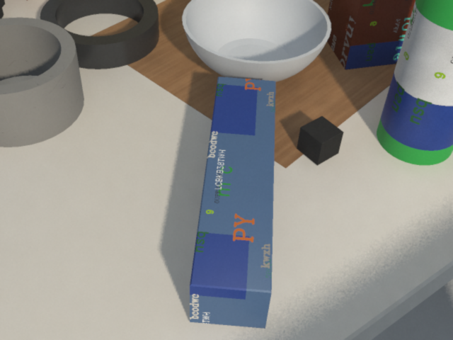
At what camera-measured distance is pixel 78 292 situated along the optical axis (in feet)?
1.131

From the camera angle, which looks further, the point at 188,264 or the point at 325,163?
the point at 325,163

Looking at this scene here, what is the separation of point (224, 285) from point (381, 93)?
0.843 feet

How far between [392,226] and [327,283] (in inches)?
2.65

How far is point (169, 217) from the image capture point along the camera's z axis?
387 millimetres

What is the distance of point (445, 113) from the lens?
15.62 inches

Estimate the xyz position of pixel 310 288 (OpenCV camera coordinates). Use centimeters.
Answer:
(5.0, 7.1, 35.3)

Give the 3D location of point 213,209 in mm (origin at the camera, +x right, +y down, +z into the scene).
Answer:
(-8, 23, 343)

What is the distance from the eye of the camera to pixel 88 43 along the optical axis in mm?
480

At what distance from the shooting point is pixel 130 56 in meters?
0.498

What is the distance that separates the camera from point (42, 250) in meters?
0.364

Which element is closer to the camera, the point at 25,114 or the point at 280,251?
the point at 280,251

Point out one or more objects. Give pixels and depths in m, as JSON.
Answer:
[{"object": "bowl", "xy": [256, 36], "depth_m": 0.531}]

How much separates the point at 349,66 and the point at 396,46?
4.3 cm

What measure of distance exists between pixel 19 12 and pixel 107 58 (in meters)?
0.128

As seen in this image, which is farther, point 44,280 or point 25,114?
point 25,114

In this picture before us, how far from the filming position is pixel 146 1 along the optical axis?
0.530 metres

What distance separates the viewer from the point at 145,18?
1.673 ft
